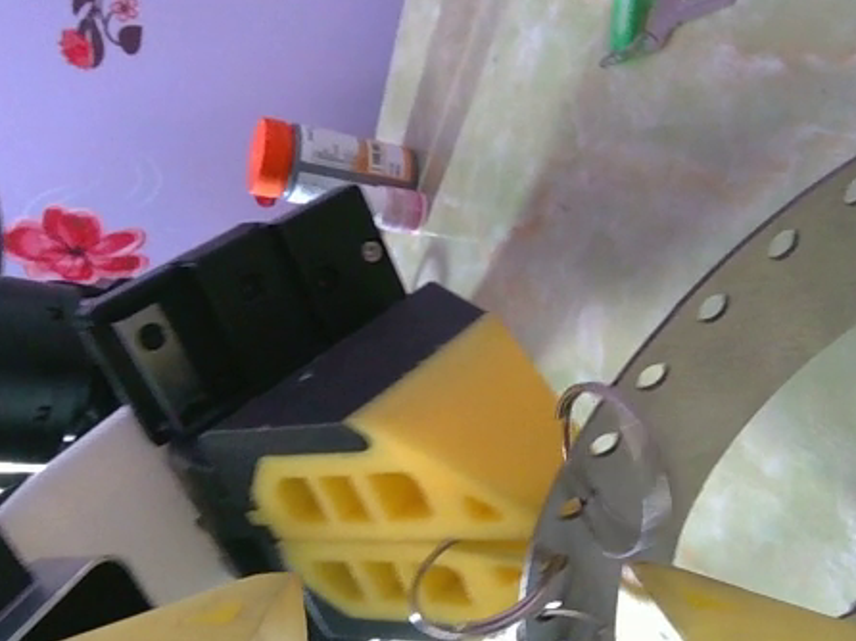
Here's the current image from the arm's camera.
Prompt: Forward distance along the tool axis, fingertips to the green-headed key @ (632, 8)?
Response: 10.6 inches.

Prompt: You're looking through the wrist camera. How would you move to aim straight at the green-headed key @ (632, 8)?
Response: 3.0 inches right, 2.2 inches up.

